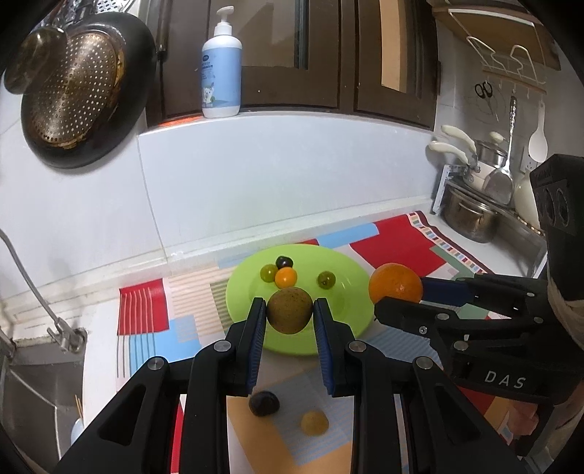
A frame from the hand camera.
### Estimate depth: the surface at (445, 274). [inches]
14.6in

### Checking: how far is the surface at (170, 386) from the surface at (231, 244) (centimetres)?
32.0cm

